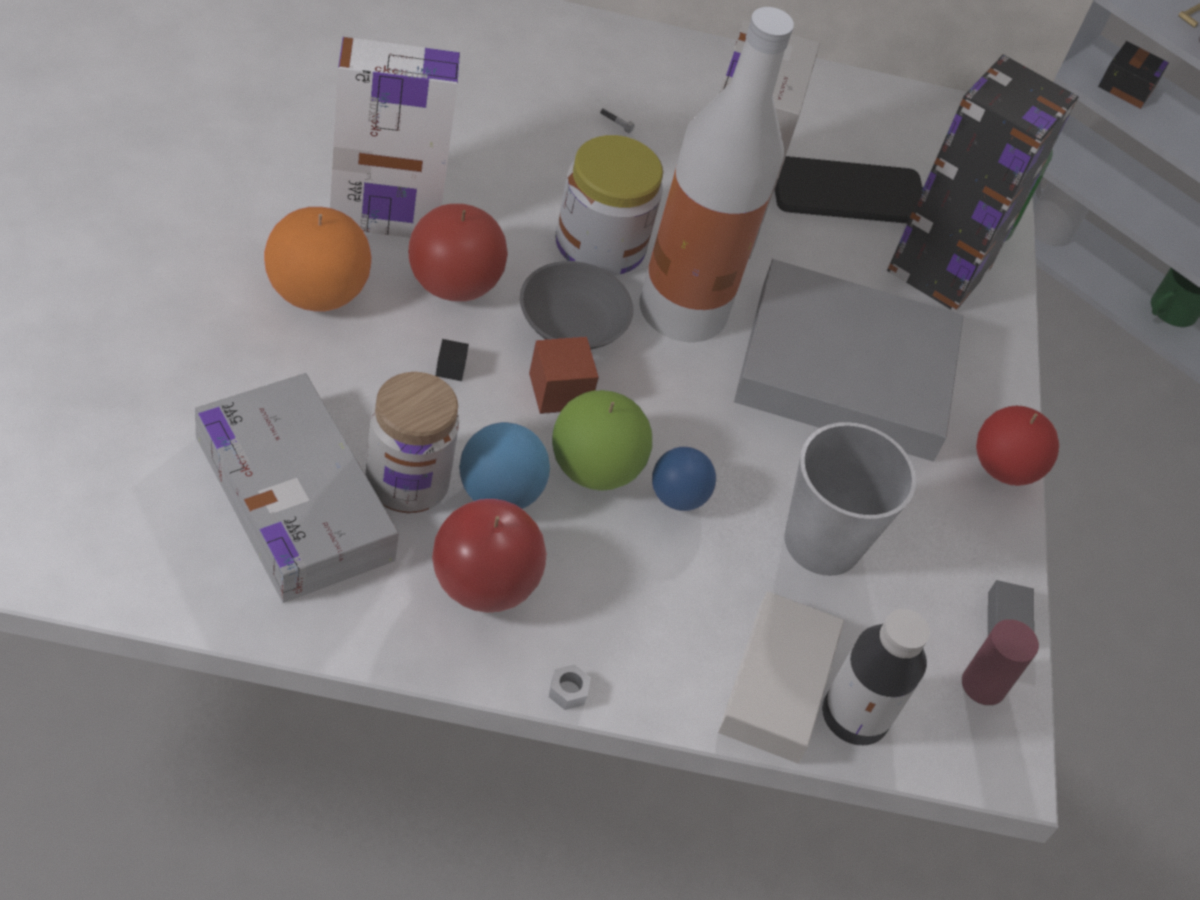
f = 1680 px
**Question:** the depth at the box at (391, 133)? Spell it out.
**Answer:** Four feet

**Question:** How far does the camera sit from the block at (561, 372)? Spell it out.
**Answer:** Four feet

**Question:** Find the depth of the nut at (572, 677). Spell it out.
**Answer:** Four feet

**Question:** How do pixel (95, 20) and the bottle at (719, 193) compare, which is closer to the camera?
**Answer:** The bottle at (719, 193)

**Question:** i need the depth for pixel (761, 381)
Spell it out.
**Answer:** Four feet

**Question:** Could you estimate how far pixel (614, 338) is from the camera? Spell it out.
**Answer:** Four feet

